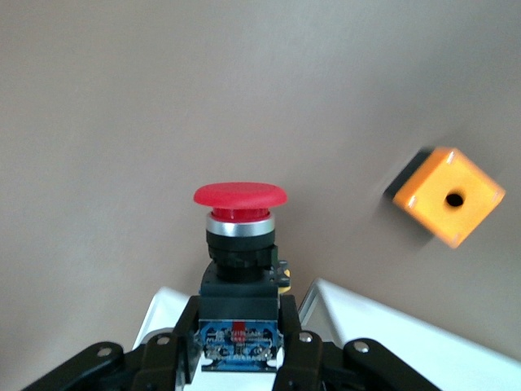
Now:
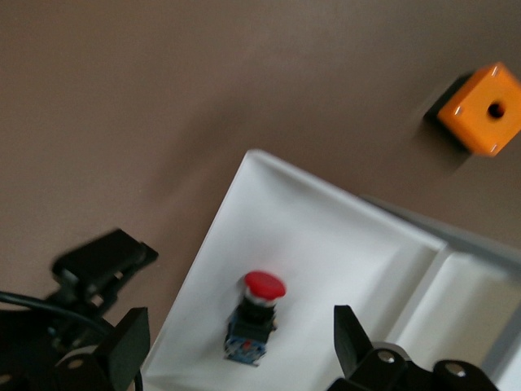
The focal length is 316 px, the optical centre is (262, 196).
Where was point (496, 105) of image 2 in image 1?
[455, 194]
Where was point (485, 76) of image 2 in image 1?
[441, 163]
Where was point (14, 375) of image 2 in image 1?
on the gripper
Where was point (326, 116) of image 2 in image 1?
hidden
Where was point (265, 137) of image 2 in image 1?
hidden
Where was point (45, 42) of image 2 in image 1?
out of view
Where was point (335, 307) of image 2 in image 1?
on the gripper
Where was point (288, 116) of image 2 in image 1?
hidden
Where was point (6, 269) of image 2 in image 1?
out of view
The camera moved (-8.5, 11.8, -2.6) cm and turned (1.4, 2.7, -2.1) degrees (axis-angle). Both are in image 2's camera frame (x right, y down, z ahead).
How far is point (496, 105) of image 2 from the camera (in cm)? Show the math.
In image 1: (455, 194)
Lens distortion: small
With the camera's turn undone = (455, 194) rotated by (-1.4, -2.7, 2.1) degrees = (435, 208)
Shift in y = 208 - 105 = 103 px
Pixels from centre = 208 - 196 = 12 px
Depth = (focal length * move down - pixels from centre * move ahead) / shift = (316 * 11.8 - 12 * (-2.6)) / 103 = (3728.8 - (-31.2)) / 103 = 3760 / 103 = 36.5 cm
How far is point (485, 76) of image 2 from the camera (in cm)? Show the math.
In image 1: (441, 163)
Lens distortion: small
With the camera's turn undone = (441, 163) rotated by (-1.4, -2.7, 2.1) degrees = (422, 178)
Shift in y = 178 - 76 = 102 px
Pixels from centre = 178 - 196 = -18 px
Depth = (focal length * move down - pixels from centre * move ahead) / shift = (316 * 11.8 - (-18) * (-2.6)) / 102 = (3728.8 - 46.8) / 102 = 3682 / 102 = 36.1 cm
